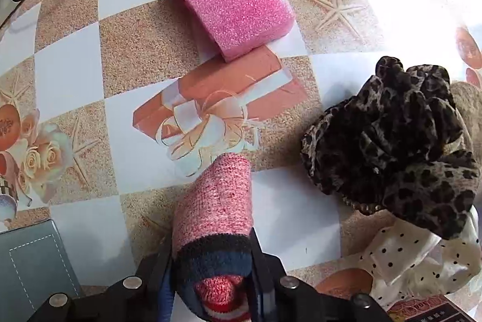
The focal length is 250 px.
If motion from the pink sponge's position to the leopard scrunchie's position continued one more equal step, would it end up to the right or left of the leopard scrunchie? -> right
A curtain drawn across the picture starting from the left side would cover which first, the pink rolled sock @ [216, 221] or the leopard scrunchie? -> the pink rolled sock
